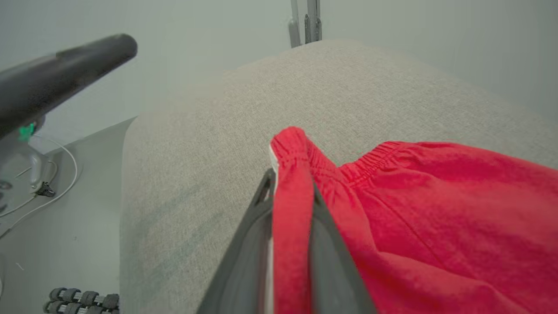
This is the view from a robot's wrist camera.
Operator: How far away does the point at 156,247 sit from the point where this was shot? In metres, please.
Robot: roughly 0.202 metres
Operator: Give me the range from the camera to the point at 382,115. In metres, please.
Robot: roughly 0.276 metres
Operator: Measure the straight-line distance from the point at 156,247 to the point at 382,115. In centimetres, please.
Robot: roughly 29.6 centimetres
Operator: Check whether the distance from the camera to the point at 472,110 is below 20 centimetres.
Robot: no
